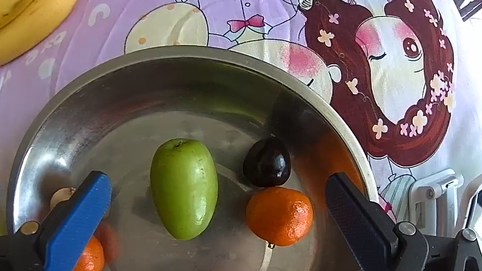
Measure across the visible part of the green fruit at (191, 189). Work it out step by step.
Physical span ≈ 3.6 cm
Opposite edges: (150, 189), (217, 189)
Span in pixels = 217 - 150 = 67 px
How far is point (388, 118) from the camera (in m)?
0.156
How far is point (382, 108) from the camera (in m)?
0.158
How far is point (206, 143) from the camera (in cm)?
16.1
